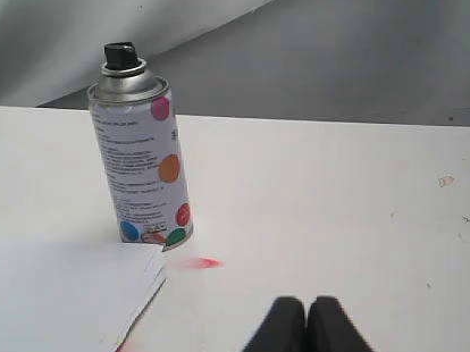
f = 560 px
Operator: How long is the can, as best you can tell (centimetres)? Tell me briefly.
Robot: Approximately 16.1 centimetres.
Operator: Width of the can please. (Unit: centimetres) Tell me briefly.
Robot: Somewhere near 5.8 centimetres.
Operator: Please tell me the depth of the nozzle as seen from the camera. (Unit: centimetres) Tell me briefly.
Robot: I'd estimate 39.5 centimetres.
